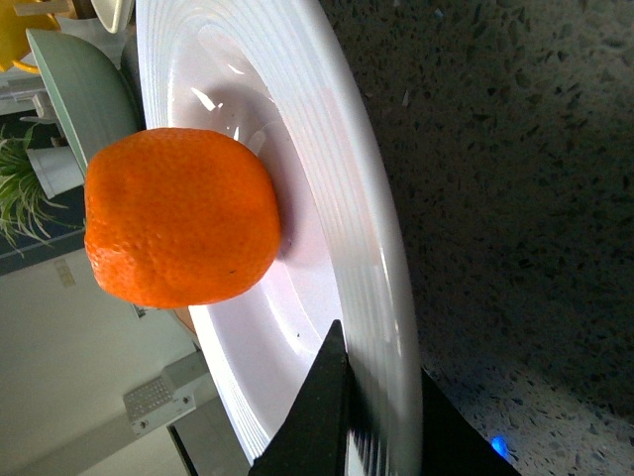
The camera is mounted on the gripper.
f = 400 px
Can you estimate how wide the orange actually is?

2.6 inches

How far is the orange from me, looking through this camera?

4.9 inches

